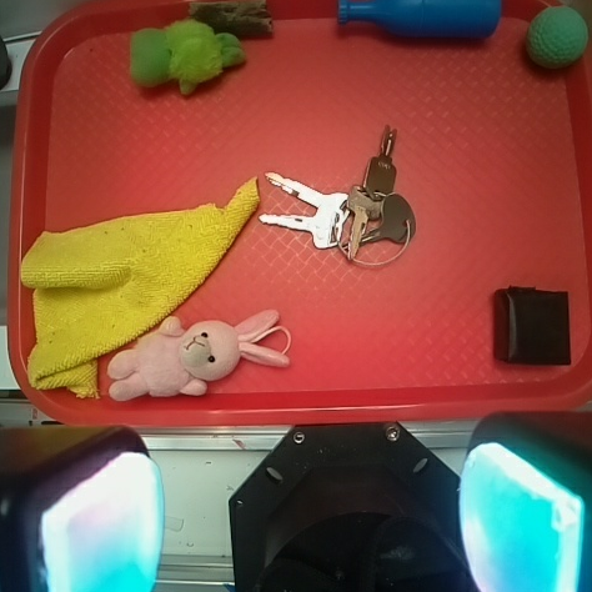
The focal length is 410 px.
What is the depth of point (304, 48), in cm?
32.3
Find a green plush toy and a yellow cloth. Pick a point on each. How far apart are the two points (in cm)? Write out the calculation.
Green plush toy: pixel (182, 53), depth ≈ 30.2 cm
Yellow cloth: pixel (123, 285), depth ≈ 31.0 cm
Offset across the image ≈ 18.2 cm
Depth offset = 31.0 - 30.2 = 0.8 cm
Straight-line distance = sqrt(offset across the image^2 + depth offset^2) = sqrt(18.2^2 + 0.8^2) = 18.2 cm
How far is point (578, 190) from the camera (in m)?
0.31
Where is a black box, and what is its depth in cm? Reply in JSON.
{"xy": [532, 324], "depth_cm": 28.8}
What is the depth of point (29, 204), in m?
0.31
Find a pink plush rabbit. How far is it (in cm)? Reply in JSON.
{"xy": [194, 359], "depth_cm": 28.6}
